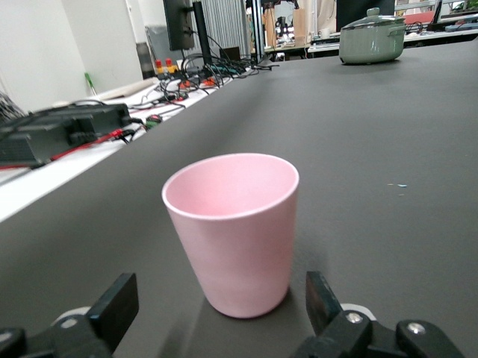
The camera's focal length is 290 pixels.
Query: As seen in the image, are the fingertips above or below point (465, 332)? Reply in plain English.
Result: In the image, the fingertips are above point (465, 332).
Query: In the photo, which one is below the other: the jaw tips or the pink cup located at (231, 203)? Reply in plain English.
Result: In the photo, the jaw tips are below the pink cup located at (231, 203).
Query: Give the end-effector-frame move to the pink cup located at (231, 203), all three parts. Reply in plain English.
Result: It's 0.4 centimetres to the right, 4.4 centimetres up and 4.2 centimetres forward.
